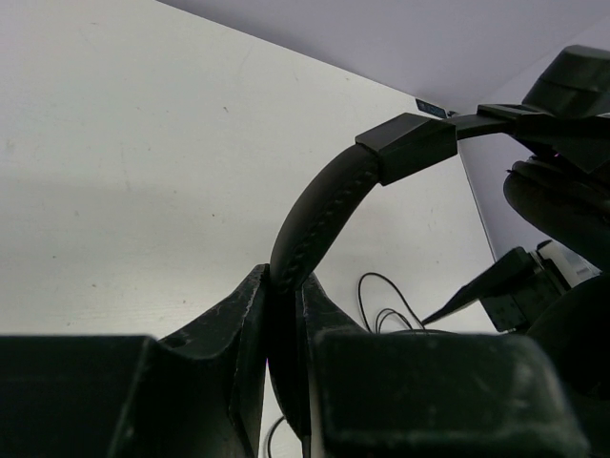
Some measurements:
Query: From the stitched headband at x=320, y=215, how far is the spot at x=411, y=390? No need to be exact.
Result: Close to 0.08 meters.
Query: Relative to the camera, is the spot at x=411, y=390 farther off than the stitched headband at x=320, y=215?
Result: no
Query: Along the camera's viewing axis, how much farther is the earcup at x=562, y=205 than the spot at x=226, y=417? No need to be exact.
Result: About 0.05 meters further away.
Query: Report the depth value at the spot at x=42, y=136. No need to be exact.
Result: I'd say 0.41 meters.
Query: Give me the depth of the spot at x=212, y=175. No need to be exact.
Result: Its depth is about 0.50 meters.
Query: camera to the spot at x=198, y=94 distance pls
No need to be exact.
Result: It's roughly 0.54 meters from the lens.
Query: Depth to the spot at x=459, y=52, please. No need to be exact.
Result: The spot at x=459, y=52 sits about 0.76 meters away.
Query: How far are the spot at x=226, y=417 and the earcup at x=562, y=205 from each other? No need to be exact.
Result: About 0.12 meters apart.
